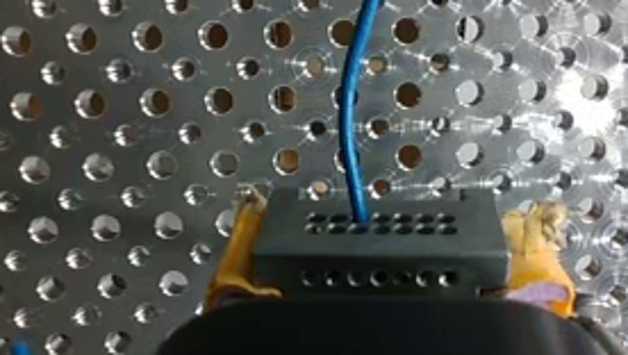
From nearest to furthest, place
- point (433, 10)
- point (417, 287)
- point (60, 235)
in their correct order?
point (417, 287) < point (433, 10) < point (60, 235)

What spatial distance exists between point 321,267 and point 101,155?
0.447ft

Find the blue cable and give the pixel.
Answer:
(349, 78)

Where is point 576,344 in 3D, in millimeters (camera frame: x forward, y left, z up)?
(81, -32, -20)

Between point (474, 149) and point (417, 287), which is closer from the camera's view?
point (417, 287)

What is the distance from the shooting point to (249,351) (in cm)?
7.9

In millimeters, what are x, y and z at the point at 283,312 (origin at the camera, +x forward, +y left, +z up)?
(85, 4, -17)

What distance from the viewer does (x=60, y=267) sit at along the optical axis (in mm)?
234

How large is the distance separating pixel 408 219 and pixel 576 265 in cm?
13.2

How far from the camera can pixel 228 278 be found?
0.375 ft

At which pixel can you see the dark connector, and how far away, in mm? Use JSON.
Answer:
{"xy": [376, 249], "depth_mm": 110}

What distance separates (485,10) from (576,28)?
0.098 feet

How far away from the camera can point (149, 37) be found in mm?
220

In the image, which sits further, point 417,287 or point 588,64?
point 588,64

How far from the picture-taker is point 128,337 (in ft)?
0.784

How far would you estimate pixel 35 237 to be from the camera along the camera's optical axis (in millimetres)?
233

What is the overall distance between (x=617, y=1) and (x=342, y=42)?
88 millimetres

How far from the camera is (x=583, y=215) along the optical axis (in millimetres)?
222

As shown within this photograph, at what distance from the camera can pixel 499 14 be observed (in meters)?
0.211
